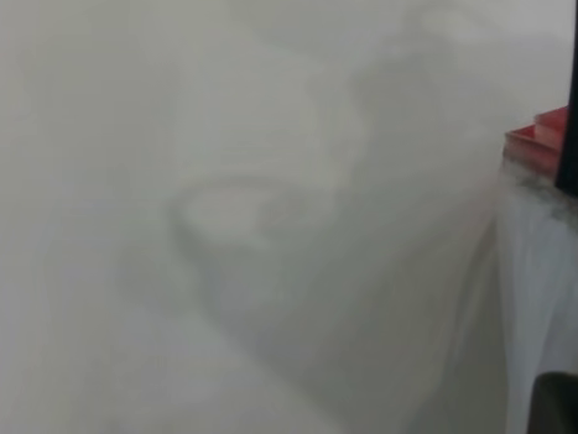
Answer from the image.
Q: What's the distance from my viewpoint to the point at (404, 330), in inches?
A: 9.8 inches
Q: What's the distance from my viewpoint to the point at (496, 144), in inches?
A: 12.3 inches
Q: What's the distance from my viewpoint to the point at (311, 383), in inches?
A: 9.2 inches
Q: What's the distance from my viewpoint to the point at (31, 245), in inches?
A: 10.0 inches
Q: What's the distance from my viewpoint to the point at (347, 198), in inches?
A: 11.2 inches
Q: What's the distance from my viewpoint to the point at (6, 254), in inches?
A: 9.8 inches
